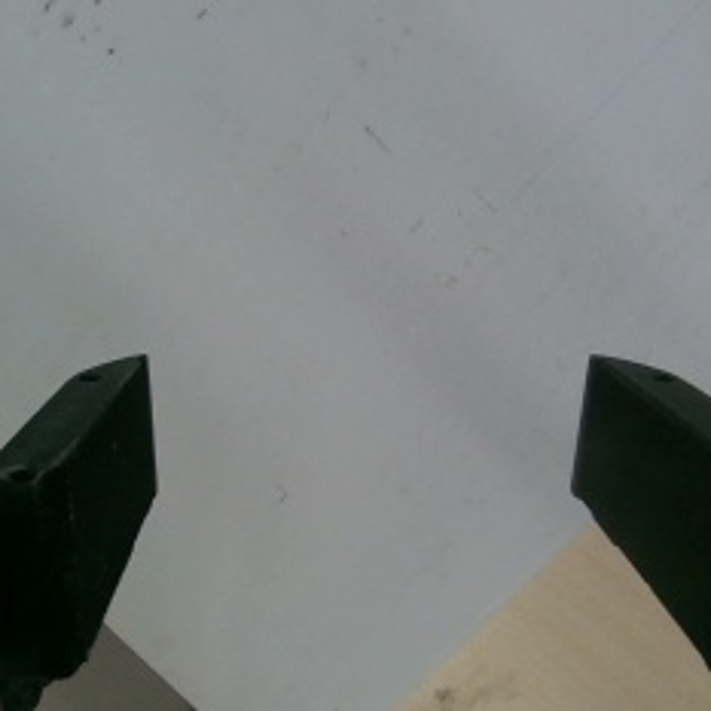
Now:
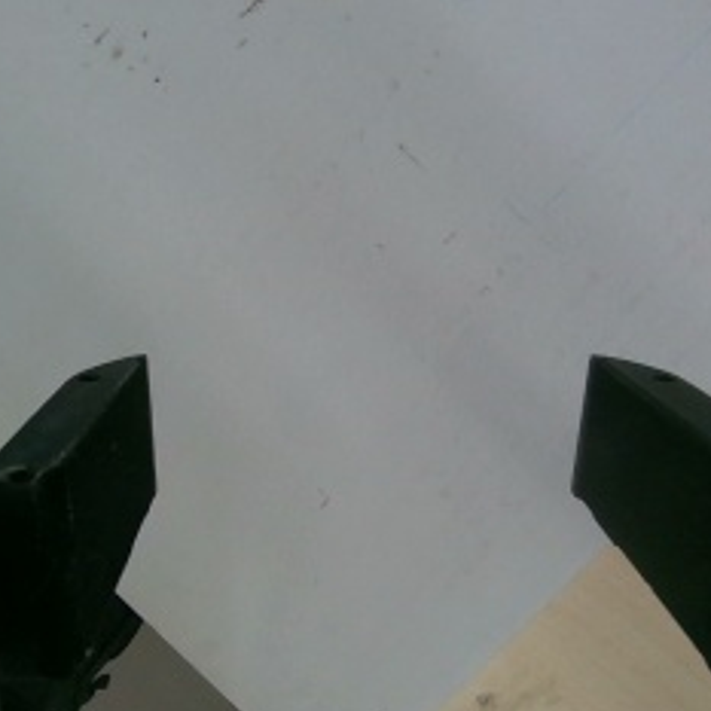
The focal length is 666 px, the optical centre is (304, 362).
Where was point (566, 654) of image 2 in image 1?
[525, 649]
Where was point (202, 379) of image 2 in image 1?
[158, 370]
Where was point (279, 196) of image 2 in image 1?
[239, 179]
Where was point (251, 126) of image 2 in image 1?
[211, 104]
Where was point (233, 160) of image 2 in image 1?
[191, 139]
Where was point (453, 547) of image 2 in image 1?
[414, 544]
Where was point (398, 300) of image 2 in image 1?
[362, 290]
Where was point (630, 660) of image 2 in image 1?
[589, 655]
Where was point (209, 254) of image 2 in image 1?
[165, 239]
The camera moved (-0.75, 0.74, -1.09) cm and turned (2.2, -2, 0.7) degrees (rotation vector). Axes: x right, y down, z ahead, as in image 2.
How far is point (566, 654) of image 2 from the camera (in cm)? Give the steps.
Match in image 1: (525, 649)
Lens distortion: small
Corrected for the turn = (525, 649) rotated by (-2.2, 2, -0.7) degrees = (559, 681)
Shift in y = 681 - 654 = 27 px
Pixels from centre = 681 - 362 = 319 px
Depth = (focal length · move down - pixels from centre · move ahead) / shift = (666 · 0.74 - 319 · (-1.09)) / 27 = (492.84 - (-347.71)) / 27 = 840.55 / 27 = 31.1 cm
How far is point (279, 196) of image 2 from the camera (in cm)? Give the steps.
Match in image 1: (239, 179)
Lens distortion: small
Corrected for the turn = (239, 179) rotated by (-2.2, 2, -0.7) degrees = (261, 207)
Shift in x = 261 - 279 = -18 px
Pixels from centre = 261 - 304 = -43 px
Depth = (focal length · move right - pixels from centre · move ahead) / shift = (666 · (-0.75) - (-43) · (-1.09)) / (-18) = (-499.5 - 46.87) / (-18) = -546.37 / (-18) = 30.4 cm
